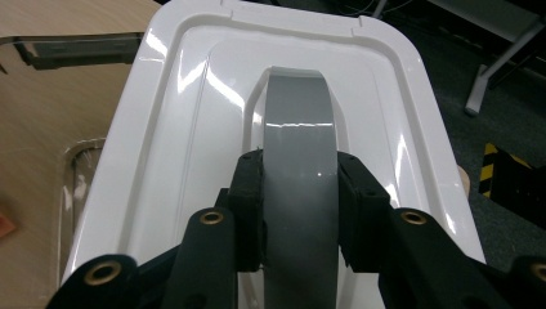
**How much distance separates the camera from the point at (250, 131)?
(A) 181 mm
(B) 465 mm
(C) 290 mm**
(A) 181 mm

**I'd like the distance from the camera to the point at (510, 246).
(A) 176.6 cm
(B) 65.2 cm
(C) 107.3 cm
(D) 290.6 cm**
(C) 107.3 cm

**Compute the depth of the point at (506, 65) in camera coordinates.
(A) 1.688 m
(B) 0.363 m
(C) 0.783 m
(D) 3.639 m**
(A) 1.688 m

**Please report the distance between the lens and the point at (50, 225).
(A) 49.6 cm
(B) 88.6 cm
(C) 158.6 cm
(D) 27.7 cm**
(D) 27.7 cm

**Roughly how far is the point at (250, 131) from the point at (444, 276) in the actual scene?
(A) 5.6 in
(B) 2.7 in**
(A) 5.6 in

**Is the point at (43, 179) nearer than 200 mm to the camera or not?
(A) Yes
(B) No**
(B) No

